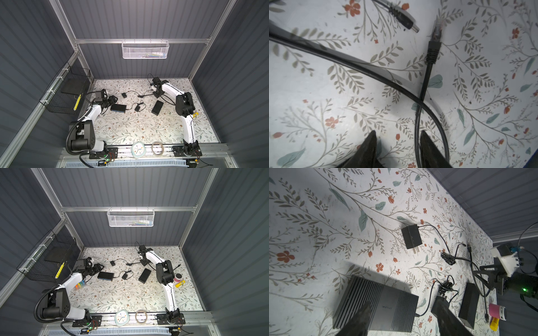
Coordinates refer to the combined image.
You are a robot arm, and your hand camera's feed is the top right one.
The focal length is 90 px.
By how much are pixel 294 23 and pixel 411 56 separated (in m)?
0.110

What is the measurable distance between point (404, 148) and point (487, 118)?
15.8 centimetres

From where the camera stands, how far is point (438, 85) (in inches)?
5.07

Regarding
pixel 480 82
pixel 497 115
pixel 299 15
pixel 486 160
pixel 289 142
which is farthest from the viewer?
pixel 486 160

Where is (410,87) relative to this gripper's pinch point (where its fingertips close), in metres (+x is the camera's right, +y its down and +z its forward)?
(0.016, -0.044, 0.026)

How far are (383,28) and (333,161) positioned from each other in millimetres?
162

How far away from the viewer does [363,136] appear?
0.121m

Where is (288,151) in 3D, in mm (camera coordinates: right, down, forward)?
(-122, 72, 104)

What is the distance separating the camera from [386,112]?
0.121 meters

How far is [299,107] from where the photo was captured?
3.79 inches

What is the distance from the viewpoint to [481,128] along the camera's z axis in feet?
0.571

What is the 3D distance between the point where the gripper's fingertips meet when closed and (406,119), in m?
0.038

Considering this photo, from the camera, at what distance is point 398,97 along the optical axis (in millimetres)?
120

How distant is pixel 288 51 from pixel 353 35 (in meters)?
0.058

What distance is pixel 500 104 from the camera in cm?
17.0

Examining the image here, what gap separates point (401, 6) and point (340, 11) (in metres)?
0.058

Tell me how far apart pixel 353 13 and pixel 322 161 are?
163 millimetres

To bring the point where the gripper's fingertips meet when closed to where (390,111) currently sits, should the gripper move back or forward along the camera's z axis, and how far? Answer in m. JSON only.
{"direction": "forward", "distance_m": 0.027}

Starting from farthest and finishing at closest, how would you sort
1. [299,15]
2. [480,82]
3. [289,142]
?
[480,82]
[289,142]
[299,15]

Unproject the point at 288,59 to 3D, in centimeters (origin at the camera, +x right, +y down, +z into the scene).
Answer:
(-10.0, -1.9, 8.5)

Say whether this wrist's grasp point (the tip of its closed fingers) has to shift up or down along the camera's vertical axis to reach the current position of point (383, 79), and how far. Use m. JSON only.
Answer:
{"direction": "up", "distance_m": 0.052}

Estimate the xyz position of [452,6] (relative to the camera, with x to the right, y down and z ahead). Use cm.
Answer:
(6.2, -8.1, 10.8)

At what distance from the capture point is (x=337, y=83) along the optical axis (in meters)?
0.099

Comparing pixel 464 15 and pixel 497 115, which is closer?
pixel 464 15

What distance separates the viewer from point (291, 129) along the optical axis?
0.326 ft

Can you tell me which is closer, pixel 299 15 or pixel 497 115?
pixel 299 15

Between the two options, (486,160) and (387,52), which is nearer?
(387,52)
